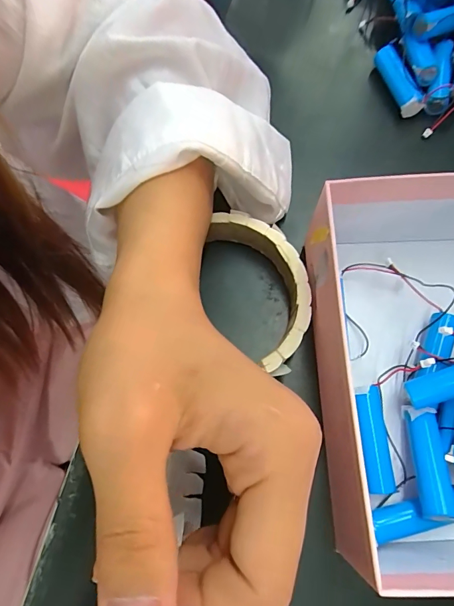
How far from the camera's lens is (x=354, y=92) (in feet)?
0.923

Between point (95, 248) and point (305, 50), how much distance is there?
0.717 ft

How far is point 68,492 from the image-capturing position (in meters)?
0.185

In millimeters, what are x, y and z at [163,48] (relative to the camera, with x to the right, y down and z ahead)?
(-30, -122, 196)

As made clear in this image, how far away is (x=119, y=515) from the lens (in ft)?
0.288

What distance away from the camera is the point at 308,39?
11.79 inches

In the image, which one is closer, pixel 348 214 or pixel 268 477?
pixel 268 477

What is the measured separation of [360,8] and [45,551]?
0.400 meters

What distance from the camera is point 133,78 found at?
19.9cm

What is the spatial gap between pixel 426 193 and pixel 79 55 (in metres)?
0.183

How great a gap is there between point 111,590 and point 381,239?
20.9 centimetres

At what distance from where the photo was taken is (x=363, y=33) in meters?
0.295

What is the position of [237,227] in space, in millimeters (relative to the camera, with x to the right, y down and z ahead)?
(6, -41, 218)

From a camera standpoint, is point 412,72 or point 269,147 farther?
point 412,72

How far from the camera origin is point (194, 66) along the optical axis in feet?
0.638

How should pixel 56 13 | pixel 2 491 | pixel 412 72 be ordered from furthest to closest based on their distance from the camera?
1. pixel 2 491
2. pixel 412 72
3. pixel 56 13

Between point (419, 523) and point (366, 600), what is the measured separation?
0.162 feet

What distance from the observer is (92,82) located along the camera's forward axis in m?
0.204

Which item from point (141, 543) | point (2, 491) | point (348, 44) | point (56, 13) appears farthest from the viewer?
point (2, 491)

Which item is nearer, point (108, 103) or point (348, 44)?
point (108, 103)

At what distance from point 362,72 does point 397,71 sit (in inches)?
1.15

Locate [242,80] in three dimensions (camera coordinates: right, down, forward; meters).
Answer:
(0.009, -0.117, 0.212)

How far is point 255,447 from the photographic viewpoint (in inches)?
3.80
